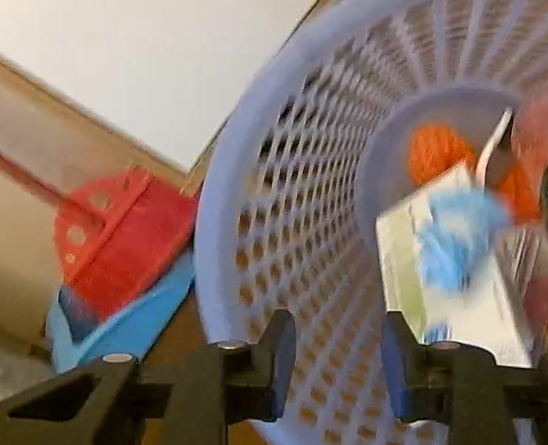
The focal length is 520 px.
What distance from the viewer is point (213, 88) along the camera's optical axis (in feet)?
1.784

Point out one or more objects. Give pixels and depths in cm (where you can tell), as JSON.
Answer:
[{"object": "basket", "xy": [281, 142]}, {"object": "blue dustpan", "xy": [121, 321], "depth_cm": 69.9}, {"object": "red broom", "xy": [112, 233], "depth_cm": 74.5}]

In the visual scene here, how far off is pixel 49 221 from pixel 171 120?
14.88 inches

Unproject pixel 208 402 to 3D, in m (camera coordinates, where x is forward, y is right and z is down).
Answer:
(0.085, -0.012, 0.030)

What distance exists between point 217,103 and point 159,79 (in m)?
0.069

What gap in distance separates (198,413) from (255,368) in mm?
27

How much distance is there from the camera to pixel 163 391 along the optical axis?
0.096 m

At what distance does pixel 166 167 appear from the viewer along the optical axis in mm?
562

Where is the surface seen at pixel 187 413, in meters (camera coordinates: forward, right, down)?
(0.083, -0.015, 0.031)

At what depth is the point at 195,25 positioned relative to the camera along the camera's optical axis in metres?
0.508

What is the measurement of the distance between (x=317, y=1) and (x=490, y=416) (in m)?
0.546

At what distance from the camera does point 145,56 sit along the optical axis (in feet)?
1.647

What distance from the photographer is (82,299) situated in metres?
0.763

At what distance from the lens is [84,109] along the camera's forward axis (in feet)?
1.637

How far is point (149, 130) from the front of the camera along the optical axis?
536 millimetres
